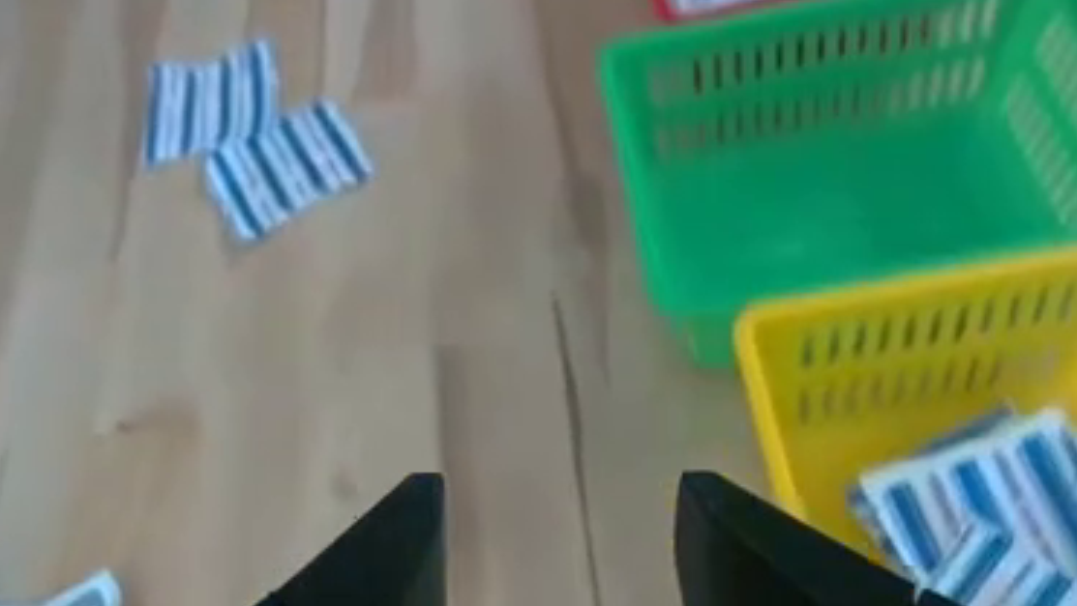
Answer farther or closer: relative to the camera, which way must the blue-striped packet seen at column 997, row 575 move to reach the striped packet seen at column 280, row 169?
farther

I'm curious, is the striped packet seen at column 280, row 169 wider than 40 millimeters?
yes

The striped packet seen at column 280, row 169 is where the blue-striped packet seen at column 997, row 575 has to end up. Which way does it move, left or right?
left

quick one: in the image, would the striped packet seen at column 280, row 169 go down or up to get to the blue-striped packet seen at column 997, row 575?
down

